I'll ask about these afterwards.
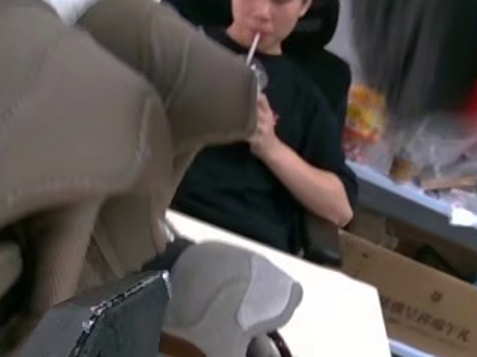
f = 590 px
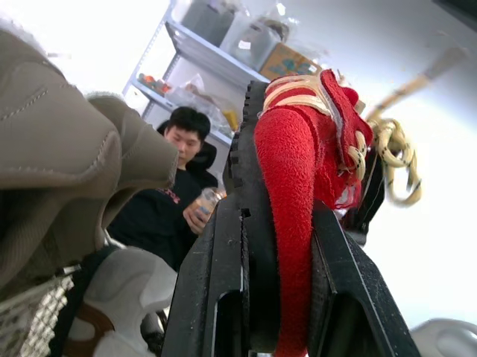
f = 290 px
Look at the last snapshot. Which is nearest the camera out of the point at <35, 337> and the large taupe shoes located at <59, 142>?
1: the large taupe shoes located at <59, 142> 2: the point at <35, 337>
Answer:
1
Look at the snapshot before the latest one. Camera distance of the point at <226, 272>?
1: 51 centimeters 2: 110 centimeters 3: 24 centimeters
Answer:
3
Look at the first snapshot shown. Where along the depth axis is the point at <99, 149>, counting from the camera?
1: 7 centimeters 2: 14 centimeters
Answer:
2
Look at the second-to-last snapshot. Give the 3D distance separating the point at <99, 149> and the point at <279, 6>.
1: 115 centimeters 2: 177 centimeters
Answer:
1
